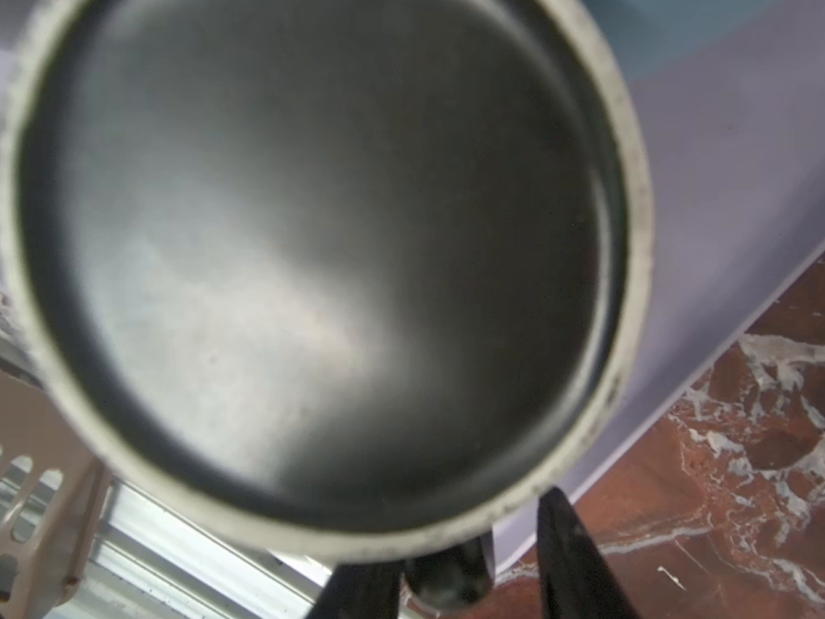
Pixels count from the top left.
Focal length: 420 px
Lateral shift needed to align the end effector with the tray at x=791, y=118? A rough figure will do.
4 in right
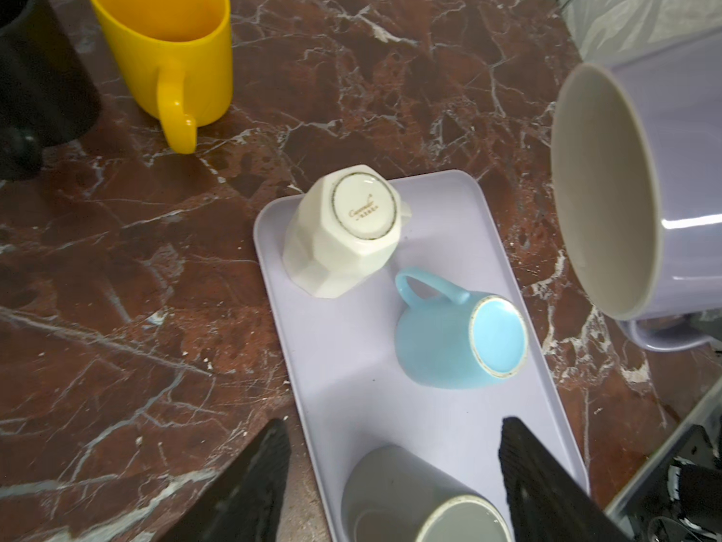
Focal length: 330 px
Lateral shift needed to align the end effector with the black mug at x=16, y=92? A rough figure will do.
9 in left
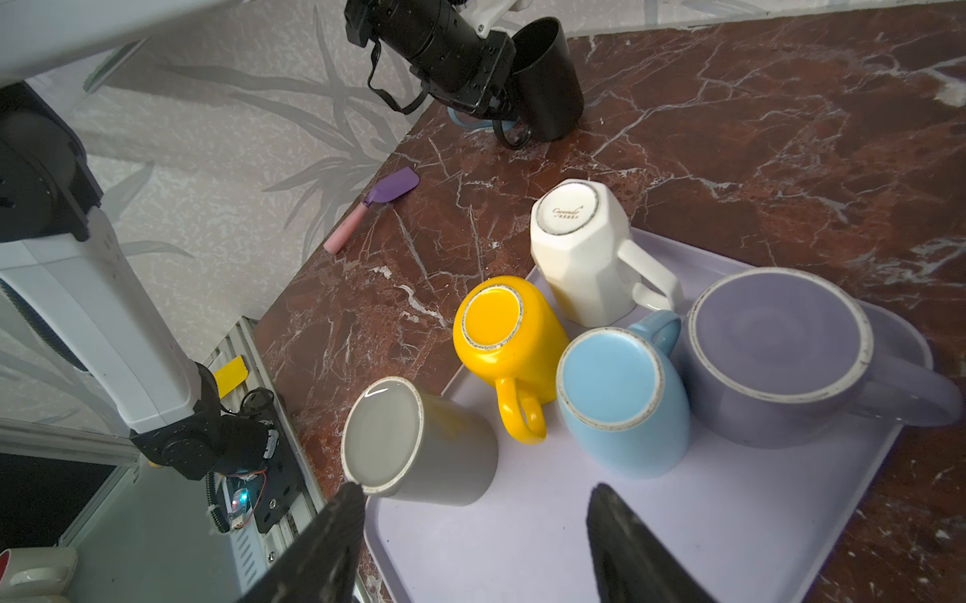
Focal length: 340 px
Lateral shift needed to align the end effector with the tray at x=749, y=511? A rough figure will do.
7 in right
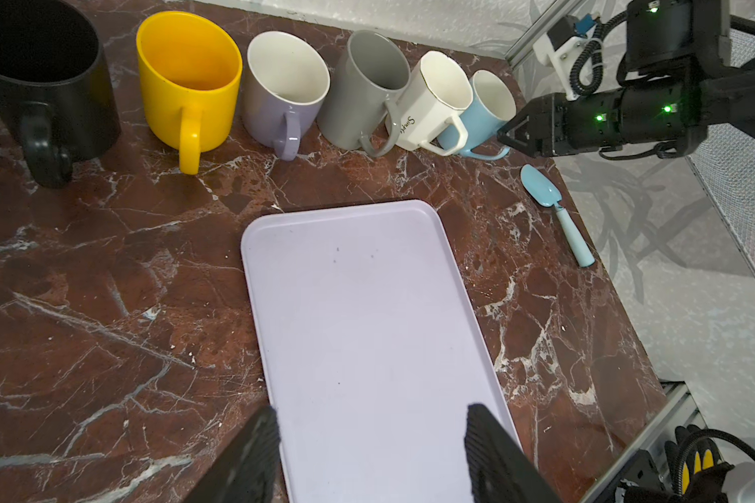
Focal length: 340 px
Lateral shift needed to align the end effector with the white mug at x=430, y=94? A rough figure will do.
3 in right
